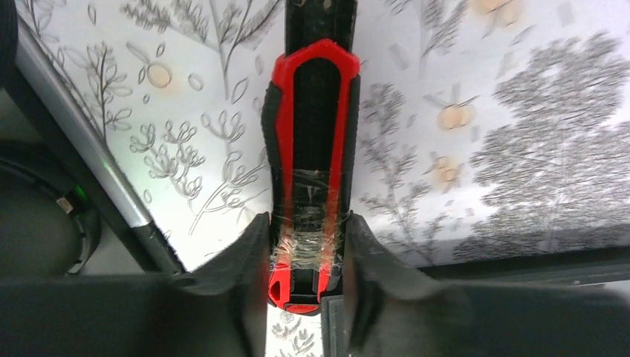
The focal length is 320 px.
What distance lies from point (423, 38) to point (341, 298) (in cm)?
13.1

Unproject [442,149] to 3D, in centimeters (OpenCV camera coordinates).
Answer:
(5.9, -1.5, 15.0)

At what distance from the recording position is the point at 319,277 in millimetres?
150

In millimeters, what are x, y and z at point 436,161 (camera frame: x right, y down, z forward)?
(58, -10, 153)

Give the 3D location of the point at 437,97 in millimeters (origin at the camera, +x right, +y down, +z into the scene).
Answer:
(52, -36, 138)

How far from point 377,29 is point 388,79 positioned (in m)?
0.020

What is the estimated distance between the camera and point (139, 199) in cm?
15.1

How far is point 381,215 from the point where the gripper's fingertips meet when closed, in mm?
40

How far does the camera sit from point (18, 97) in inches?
4.77

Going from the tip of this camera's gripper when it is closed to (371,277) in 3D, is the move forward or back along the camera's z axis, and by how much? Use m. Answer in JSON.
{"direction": "back", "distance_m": 0.068}

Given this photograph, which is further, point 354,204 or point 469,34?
point 354,204

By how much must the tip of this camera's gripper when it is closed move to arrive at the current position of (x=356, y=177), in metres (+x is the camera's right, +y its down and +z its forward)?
(0.022, -0.021, 0.005)

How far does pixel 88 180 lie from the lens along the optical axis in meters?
0.144

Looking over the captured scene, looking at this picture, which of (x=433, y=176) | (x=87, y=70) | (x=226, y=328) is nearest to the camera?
(x=226, y=328)

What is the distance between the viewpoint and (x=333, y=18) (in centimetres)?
9.5

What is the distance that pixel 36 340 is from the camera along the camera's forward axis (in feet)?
0.099

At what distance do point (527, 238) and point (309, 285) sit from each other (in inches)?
5.12

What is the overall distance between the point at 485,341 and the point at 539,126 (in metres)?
0.148

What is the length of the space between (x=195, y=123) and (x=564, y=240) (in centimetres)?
21.3

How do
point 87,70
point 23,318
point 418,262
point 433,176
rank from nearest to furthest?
point 23,318
point 87,70
point 433,176
point 418,262

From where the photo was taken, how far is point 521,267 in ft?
0.596

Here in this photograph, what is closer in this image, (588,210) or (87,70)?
(87,70)

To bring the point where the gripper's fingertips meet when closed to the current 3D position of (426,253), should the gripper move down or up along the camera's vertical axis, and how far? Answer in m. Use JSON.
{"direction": "down", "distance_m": 0.022}

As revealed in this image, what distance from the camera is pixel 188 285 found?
6.4cm

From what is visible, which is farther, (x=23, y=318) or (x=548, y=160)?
(x=548, y=160)

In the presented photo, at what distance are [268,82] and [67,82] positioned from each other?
7.8cm

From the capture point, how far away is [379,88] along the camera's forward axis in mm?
134
